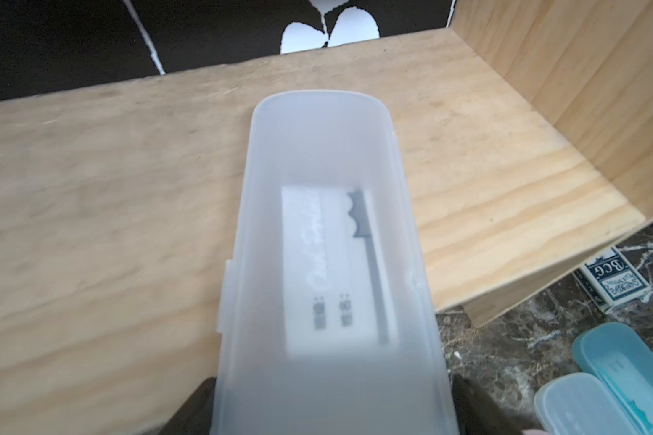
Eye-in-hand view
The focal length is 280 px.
[request] Fingertips: closer than 20 centimetres to the light blue case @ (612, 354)? Return a boolean.
[reply] false
